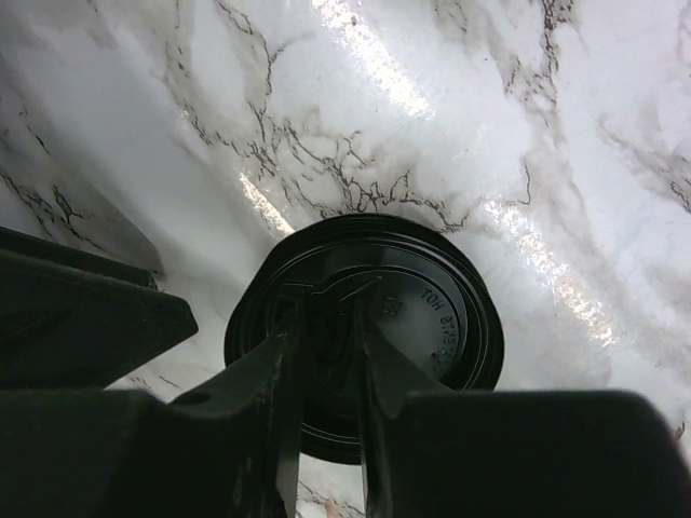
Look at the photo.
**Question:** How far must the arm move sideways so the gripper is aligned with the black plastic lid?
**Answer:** Right 3.7 centimeters.

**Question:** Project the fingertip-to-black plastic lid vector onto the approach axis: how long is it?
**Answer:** 0.6 centimeters.

